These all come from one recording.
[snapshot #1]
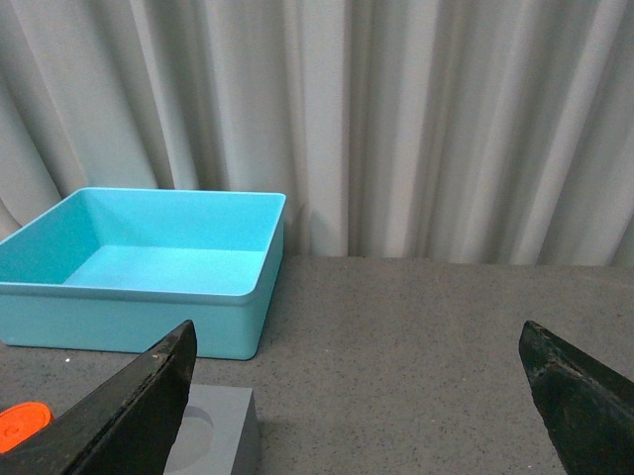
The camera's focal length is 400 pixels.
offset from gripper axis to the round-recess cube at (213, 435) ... 8.3 centimeters to the left / 19.2 centimeters down
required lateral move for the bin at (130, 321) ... left
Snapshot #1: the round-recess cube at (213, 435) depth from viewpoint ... 28.1 centimeters
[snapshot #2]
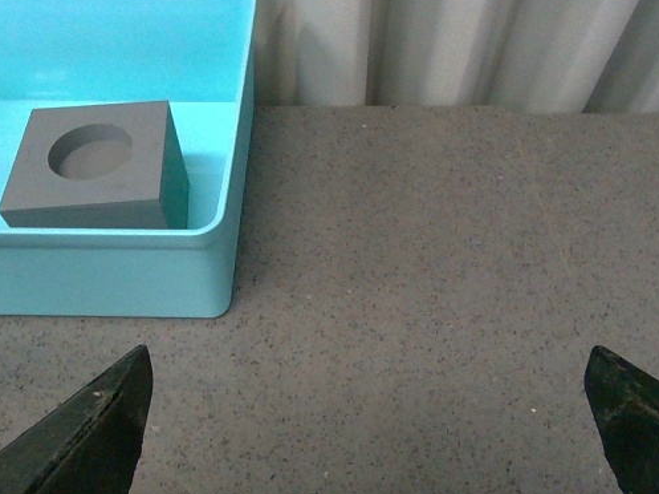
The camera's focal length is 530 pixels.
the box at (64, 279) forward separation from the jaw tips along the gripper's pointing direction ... 16.9 centimeters
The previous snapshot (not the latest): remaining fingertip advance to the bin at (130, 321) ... 23.7 centimeters
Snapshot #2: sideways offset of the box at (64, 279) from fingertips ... 15.0 centimeters to the left
